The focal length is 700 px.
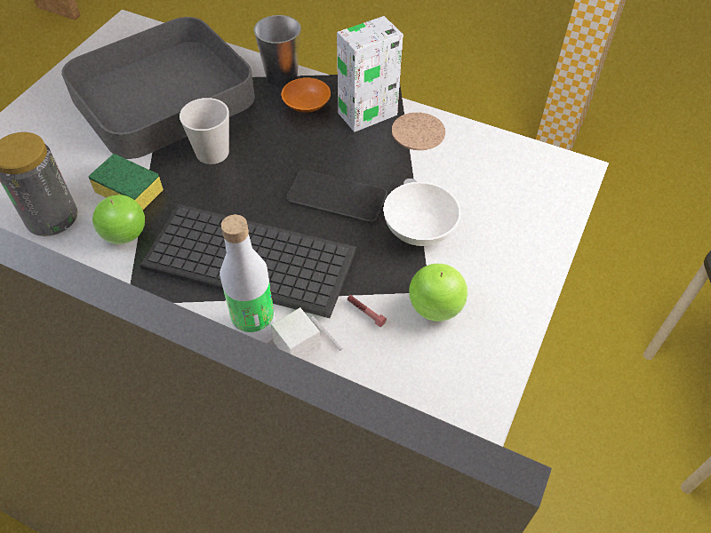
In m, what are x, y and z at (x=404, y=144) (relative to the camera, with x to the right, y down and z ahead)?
(0.086, -0.214, 1.229)

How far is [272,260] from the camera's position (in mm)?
1061

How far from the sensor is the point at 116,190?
43.81 inches

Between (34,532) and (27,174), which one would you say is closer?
(27,174)

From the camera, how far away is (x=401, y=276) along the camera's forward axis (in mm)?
1062

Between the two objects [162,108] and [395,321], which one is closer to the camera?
[395,321]

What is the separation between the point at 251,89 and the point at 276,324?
0.52 m

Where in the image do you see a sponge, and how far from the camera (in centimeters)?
[125,180], 112.5 centimeters

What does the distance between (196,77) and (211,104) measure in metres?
0.19

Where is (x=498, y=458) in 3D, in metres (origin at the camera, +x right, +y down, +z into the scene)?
(0.066, 0.089, 0.324)

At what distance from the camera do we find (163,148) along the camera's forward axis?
1224 mm

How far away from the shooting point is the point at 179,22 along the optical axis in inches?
53.75

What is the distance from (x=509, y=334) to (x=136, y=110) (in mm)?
778

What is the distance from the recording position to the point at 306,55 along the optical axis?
9.212 ft

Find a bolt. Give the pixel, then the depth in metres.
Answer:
(367,311), 1.010 metres

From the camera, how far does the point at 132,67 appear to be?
135.5 cm

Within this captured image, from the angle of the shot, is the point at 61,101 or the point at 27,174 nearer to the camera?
the point at 27,174

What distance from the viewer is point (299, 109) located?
1.25 m

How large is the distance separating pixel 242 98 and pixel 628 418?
1.32 m

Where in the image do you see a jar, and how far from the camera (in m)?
(35, 184), 1.014 m

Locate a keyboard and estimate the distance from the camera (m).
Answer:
(285,254), 1.064 m
